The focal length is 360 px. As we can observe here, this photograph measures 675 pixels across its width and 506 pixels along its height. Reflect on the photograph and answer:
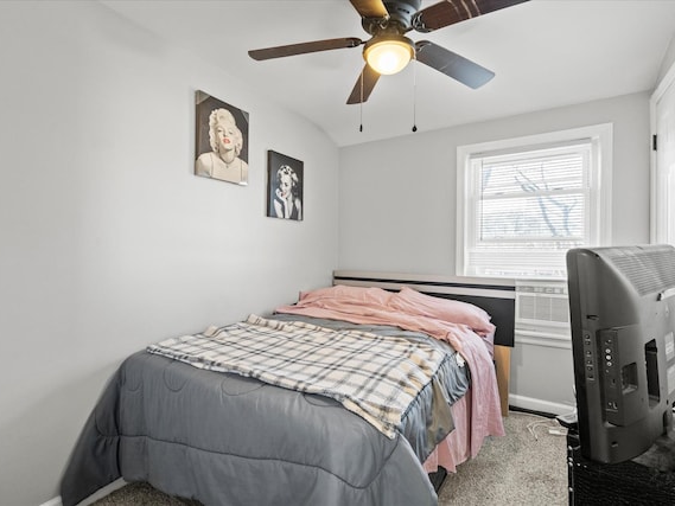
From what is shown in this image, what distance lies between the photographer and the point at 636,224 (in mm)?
2544

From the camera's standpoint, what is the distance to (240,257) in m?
2.73

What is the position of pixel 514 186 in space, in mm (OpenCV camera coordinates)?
(1519, -571, 3053)

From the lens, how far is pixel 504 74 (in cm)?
241

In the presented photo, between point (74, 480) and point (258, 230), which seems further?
point (258, 230)

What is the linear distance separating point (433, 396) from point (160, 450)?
51.8 inches

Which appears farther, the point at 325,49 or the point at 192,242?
the point at 192,242

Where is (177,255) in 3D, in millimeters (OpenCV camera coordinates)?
(-1015, 15, 2287)

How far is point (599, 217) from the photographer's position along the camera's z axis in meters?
2.68

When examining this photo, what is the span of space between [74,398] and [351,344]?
145 cm

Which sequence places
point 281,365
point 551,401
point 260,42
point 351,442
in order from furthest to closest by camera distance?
point 551,401
point 260,42
point 281,365
point 351,442

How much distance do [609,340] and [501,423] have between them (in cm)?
178

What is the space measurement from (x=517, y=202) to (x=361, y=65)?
173 centimetres

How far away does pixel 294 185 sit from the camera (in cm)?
323

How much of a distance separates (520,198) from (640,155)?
82 centimetres

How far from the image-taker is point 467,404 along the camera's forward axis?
2.05 metres

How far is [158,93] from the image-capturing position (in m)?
2.17

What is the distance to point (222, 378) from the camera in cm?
163

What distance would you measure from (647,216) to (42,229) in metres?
3.67

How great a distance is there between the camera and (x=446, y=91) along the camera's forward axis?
8.73ft

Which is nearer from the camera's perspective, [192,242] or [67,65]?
[67,65]

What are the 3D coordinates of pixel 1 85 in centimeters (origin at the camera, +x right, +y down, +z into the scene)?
(-146, -73, 158)

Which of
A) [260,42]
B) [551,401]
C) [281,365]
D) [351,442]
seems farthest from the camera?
[551,401]
